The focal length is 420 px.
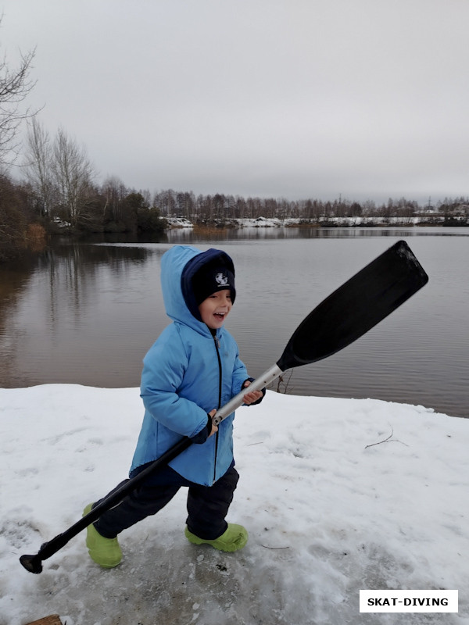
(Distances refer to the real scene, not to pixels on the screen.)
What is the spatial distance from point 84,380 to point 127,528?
528 centimetres

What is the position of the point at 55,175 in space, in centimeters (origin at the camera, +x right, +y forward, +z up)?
(-2018, 4697, 1550)

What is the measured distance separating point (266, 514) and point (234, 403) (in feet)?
3.25

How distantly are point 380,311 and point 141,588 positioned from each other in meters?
1.73

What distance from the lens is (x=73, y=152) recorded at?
48219 mm

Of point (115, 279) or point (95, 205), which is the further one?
point (95, 205)

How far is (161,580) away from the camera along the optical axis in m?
2.02

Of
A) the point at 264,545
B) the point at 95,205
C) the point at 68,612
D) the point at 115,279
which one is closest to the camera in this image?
the point at 68,612

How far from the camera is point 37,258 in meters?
26.3

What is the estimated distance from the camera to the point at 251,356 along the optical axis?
8.34 metres

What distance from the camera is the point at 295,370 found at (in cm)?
753

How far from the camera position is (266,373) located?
76.0 inches

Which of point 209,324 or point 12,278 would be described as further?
point 12,278

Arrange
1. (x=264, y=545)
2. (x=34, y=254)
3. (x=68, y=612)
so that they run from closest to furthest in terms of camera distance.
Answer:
1. (x=68, y=612)
2. (x=264, y=545)
3. (x=34, y=254)

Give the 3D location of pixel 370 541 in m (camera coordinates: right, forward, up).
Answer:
(0.75, 2.28, -1.25)

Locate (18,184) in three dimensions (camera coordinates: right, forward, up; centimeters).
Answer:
(-2130, 4097, 1260)

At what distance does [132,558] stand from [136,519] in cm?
25

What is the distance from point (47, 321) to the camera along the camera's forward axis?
448 inches

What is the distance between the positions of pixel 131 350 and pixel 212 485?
7.01 m

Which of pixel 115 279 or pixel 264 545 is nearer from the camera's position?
pixel 264 545

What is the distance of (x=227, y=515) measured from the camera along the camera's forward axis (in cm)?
245

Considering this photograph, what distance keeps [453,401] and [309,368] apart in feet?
7.95

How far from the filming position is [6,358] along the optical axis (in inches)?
322
